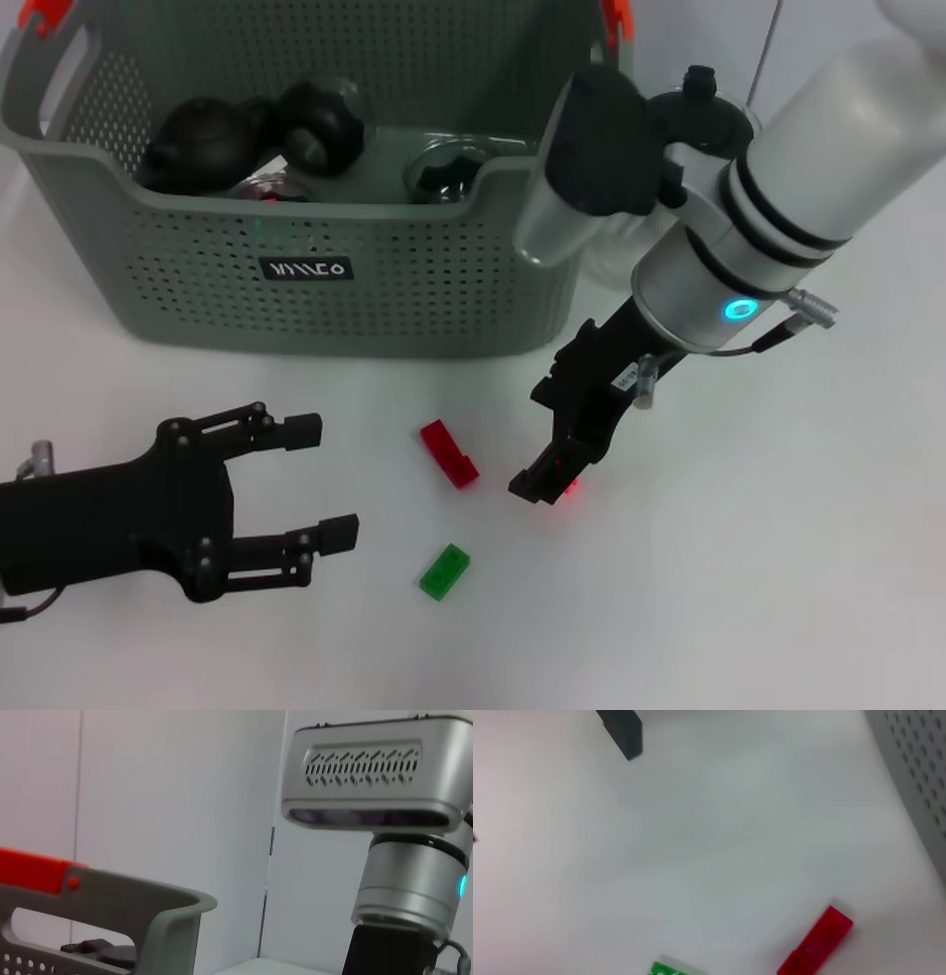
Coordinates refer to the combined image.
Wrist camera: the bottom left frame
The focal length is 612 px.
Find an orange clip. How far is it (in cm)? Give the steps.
Location: (27, 866)
Endpoints: (29, 889), (36, 854)
Size in the image = √((36 - 29)² + (889 - 854)²) = 36 px
Actual size ≈ 2.4 cm
Distance from the camera = focal length · actual size / size in the image = 612 · 2.4 / 36 = 40.8 cm
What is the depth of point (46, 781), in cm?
53.6
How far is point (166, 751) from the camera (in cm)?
67.4
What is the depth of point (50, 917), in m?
0.576
